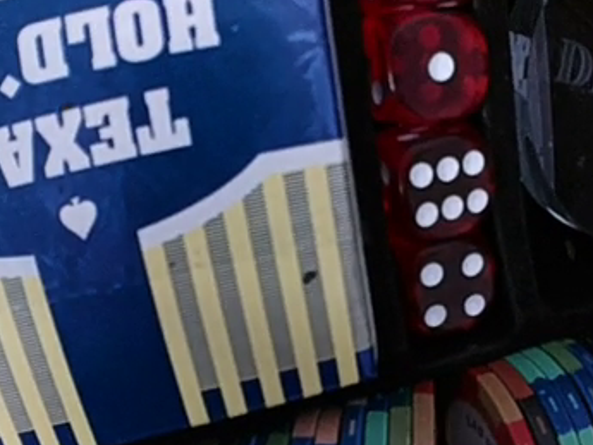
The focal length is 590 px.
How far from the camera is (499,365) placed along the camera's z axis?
86 millimetres

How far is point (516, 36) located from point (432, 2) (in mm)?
19

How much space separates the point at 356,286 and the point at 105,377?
34 mm

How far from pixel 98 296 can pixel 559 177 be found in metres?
0.075

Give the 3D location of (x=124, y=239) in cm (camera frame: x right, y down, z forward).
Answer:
(-2.0, 0.2, 6.6)

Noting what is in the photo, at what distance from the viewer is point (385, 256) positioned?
0.082 meters

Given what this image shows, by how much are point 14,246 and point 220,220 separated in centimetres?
2.5

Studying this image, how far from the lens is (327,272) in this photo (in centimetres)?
7.2

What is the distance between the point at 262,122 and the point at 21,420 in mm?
48

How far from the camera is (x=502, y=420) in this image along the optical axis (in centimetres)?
7.8

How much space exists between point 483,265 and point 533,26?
4.0cm

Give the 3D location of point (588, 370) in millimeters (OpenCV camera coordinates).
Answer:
(46, 23, 83)

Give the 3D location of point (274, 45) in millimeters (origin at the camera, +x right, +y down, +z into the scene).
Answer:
(-3, -20, 66)

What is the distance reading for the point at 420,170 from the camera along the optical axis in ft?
0.264

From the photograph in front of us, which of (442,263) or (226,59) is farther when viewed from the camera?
(442,263)

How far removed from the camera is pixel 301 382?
7.4cm

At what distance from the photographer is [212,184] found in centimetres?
6.7

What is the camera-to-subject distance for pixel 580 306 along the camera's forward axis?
90 mm

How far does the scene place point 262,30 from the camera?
0.065m
